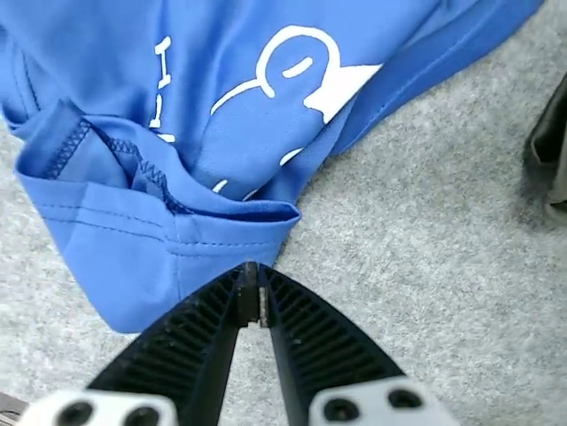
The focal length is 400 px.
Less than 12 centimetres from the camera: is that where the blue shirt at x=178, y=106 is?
no
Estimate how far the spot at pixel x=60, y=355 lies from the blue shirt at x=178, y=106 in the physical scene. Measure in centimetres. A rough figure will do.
17
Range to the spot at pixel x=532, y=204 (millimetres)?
194
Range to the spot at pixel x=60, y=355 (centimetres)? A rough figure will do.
23
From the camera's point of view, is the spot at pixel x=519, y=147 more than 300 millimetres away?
no
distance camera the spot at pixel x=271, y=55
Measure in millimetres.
139
